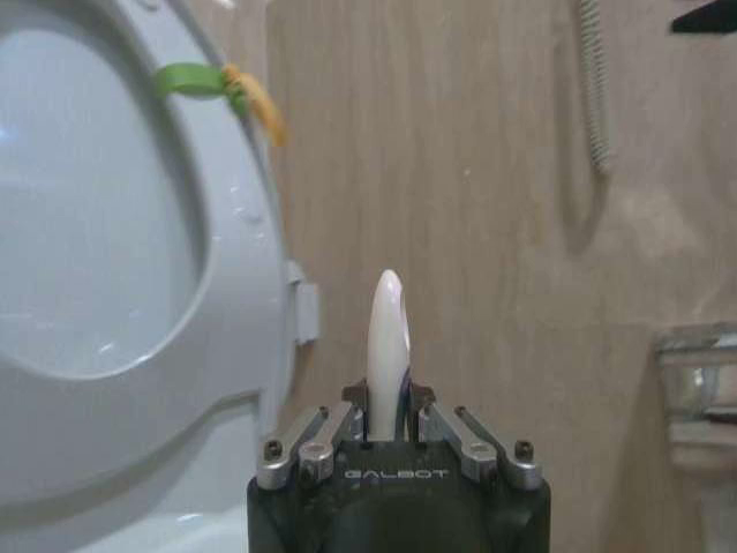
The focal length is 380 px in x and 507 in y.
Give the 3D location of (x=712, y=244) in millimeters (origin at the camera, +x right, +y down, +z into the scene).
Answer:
(403, -28, 423)

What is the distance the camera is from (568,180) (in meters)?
0.517

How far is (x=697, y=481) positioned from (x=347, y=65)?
0.753 metres

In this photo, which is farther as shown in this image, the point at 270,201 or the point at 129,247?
the point at 270,201

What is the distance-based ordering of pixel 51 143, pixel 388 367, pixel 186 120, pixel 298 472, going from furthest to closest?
pixel 186 120
pixel 51 143
pixel 388 367
pixel 298 472

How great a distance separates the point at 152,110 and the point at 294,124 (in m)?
0.474

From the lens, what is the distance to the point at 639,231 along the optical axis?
466mm

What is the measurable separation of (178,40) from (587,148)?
53.1 cm

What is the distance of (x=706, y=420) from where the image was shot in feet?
1.363

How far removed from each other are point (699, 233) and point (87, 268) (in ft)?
2.156

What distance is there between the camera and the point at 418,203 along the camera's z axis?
2.164 ft

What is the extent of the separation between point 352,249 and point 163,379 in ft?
1.504

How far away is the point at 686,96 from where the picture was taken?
442mm

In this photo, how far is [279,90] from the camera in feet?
2.937

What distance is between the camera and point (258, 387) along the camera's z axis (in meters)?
0.413

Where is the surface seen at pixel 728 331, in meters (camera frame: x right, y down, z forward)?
(0.410, 0.048, 0.411)

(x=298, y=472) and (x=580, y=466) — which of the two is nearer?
(x=298, y=472)

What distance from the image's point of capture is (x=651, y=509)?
45.0 cm

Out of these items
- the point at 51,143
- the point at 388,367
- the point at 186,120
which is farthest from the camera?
the point at 186,120

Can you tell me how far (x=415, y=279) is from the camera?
2.157ft

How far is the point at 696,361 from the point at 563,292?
0.155m

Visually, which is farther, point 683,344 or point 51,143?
point 683,344

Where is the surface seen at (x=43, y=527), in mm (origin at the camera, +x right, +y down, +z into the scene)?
(-248, 143, 281)
